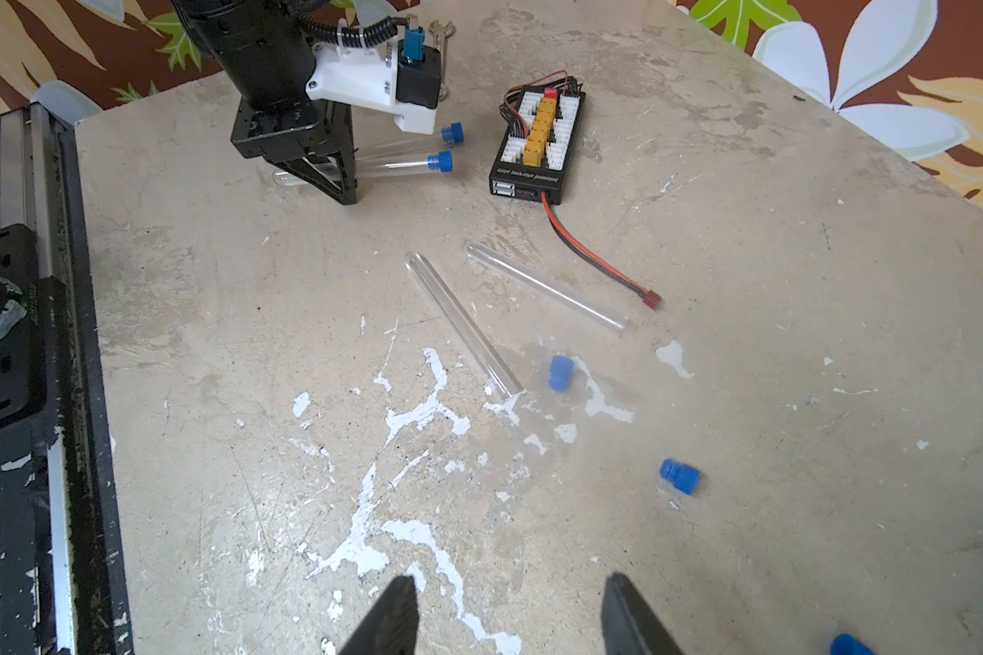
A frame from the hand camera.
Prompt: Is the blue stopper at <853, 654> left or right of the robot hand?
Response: Right, no doubt.

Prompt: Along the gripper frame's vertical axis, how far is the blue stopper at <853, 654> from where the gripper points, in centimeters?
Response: Move the gripper 13.0 cm down.

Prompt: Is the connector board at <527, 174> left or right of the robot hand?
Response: Right, no doubt.

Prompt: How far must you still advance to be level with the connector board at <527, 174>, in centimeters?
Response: Around 34.1 cm to go.

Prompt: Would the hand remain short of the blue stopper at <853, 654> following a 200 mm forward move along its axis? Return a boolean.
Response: False

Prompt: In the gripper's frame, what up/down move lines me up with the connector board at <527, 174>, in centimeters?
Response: Move 6.6 cm up.

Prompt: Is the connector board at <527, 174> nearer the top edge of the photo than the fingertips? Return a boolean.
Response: True.

